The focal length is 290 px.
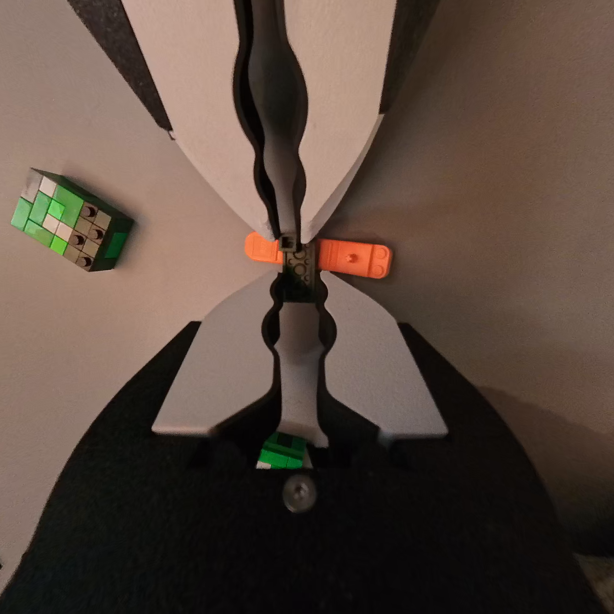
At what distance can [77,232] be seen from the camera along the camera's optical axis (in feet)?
0.453

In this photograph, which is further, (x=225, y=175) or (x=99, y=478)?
(x=225, y=175)

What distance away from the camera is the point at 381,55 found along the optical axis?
71mm

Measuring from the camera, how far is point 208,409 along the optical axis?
0.067 m

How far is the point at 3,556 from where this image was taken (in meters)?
0.214

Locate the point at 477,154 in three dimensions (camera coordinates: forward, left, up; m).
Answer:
(0.134, -0.079, 0.071)

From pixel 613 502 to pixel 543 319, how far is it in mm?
111

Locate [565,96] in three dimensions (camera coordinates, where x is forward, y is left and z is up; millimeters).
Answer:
(126, -113, 93)

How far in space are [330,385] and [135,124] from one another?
163 mm

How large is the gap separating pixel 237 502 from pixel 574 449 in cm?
19.5

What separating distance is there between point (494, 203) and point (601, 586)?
0.171 meters

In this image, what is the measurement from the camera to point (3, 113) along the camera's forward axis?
143 millimetres

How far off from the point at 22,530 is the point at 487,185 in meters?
0.373

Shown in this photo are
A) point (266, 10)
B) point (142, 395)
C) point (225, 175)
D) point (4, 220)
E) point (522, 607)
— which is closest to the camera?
point (522, 607)

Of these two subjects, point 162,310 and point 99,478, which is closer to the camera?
point 99,478

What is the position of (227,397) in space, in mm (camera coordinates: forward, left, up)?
(70, 20, -22)

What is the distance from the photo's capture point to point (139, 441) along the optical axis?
61 millimetres

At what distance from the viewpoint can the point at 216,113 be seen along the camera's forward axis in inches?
3.13

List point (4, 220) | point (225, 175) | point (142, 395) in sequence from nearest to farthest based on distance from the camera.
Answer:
point (142, 395), point (225, 175), point (4, 220)

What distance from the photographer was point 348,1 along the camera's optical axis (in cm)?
6.3

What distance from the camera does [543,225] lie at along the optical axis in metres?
0.139

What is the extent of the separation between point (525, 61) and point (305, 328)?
0.157 m

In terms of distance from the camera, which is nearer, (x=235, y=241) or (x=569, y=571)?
(x=569, y=571)
